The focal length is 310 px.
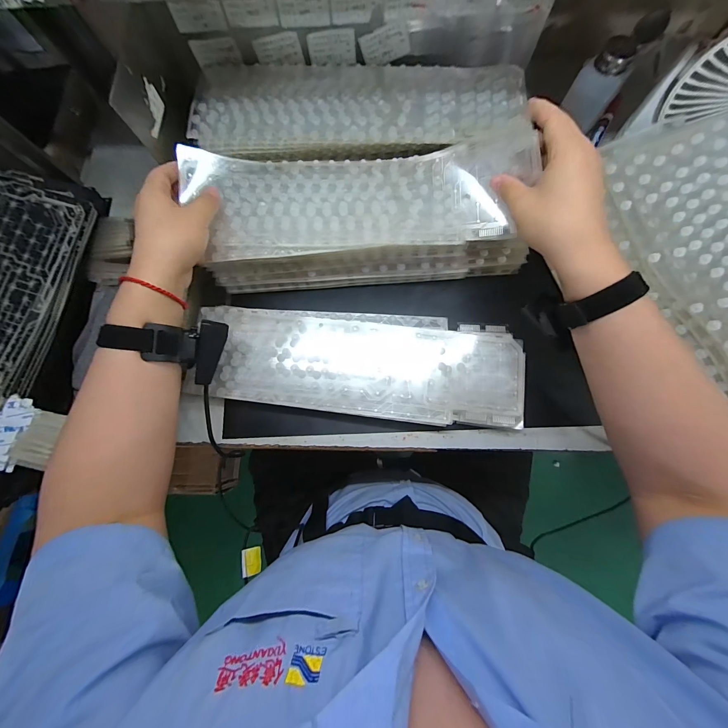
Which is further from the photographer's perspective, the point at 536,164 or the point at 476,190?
the point at 476,190

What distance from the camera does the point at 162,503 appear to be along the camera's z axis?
315 millimetres

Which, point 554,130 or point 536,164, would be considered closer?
point 554,130

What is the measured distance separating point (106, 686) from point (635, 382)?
1.370 ft

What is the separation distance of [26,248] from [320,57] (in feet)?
1.44

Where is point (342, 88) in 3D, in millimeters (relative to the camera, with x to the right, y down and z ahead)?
(-27, -353, 401)

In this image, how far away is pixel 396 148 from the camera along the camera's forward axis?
1.354 ft

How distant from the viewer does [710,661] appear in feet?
0.63

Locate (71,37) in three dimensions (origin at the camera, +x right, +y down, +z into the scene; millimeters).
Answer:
(-472, -528, 506)

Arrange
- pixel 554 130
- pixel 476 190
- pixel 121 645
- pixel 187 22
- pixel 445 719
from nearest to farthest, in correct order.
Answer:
pixel 445 719
pixel 121 645
pixel 554 130
pixel 476 190
pixel 187 22

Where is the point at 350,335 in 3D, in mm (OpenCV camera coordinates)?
(-17, -35, 393)

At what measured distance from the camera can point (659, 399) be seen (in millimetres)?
254

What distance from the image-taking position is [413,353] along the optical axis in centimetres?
38.8

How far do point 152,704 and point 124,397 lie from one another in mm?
215

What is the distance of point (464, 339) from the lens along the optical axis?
0.39 meters

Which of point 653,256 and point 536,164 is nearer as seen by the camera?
point 536,164

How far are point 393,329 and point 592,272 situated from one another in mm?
208

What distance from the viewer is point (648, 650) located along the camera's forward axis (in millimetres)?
212

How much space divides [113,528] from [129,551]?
30 mm

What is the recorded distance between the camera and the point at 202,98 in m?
0.41

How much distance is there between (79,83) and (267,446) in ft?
2.38

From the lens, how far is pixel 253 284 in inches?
16.92

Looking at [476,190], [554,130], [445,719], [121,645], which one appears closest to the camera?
[445,719]
